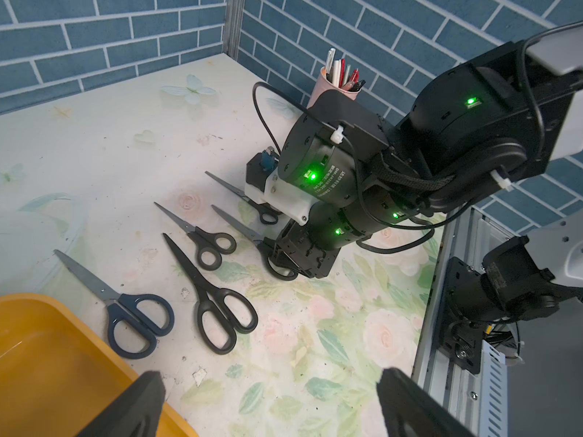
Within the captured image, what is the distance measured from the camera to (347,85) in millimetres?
523

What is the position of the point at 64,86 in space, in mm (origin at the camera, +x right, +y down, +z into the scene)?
(-409, -224, 418)

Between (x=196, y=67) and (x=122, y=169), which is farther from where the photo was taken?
(x=196, y=67)

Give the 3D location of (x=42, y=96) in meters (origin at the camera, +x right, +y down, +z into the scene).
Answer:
(-0.431, -0.199, 0.398)

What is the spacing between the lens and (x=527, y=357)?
0.429m

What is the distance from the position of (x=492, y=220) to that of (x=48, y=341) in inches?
32.45

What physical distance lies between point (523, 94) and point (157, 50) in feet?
2.090

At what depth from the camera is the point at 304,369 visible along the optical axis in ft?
0.965

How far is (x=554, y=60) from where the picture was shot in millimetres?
160

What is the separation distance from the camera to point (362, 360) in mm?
327

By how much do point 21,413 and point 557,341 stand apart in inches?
30.55

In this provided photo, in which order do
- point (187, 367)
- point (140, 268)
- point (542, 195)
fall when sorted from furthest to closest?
point (542, 195) > point (140, 268) > point (187, 367)

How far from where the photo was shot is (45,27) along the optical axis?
0.360 meters

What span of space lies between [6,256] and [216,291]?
0.238m

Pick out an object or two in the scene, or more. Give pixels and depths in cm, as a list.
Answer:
- yellow storage box (22, 359): 20.3 cm

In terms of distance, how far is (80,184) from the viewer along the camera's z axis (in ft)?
1.061

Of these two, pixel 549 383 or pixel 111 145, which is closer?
pixel 111 145

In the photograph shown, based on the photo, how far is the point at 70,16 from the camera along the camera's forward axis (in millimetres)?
379
